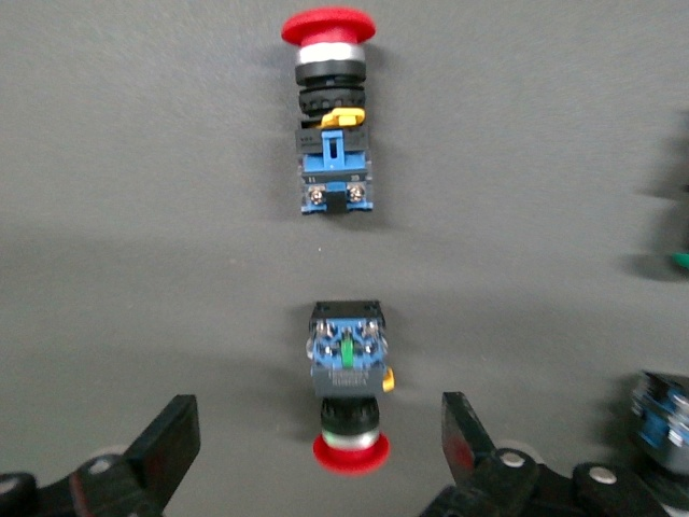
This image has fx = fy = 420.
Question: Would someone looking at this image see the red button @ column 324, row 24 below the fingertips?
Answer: No.

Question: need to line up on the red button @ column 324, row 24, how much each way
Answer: Right: 0 cm, up: 15 cm.

